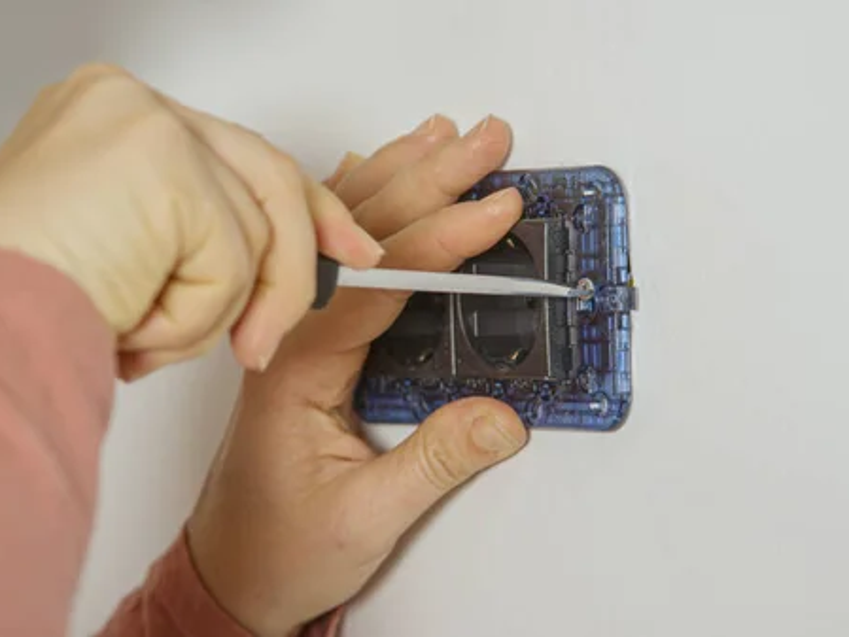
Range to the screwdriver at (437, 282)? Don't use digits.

Fifty-two centimetres.

